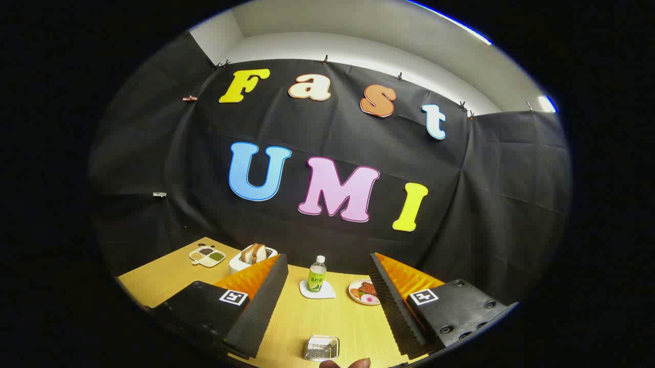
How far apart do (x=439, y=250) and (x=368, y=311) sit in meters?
0.673

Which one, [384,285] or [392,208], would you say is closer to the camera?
[384,285]

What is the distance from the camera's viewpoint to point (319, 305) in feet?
1.595

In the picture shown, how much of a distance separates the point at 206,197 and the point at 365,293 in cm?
100.5

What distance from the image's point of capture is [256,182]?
0.781 meters

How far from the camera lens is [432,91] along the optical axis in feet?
2.492

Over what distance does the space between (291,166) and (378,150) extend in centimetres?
43.4

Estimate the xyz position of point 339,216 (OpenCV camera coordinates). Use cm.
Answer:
(3.7, 14.5, 81.6)

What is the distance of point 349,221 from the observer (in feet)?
2.692

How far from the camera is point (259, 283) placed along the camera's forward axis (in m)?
0.089

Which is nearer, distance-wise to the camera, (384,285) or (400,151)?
(384,285)

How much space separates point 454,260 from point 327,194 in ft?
3.036

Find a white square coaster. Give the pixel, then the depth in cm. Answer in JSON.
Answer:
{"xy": [326, 293], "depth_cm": 56.6}

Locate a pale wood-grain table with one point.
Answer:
(338,321)

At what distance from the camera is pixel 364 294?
0.567 meters

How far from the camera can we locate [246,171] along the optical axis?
2.531 ft

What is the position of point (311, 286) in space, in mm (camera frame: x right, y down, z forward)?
(-78, 427, 550)

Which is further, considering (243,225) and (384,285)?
(243,225)

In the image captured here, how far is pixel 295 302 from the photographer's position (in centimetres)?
48.6
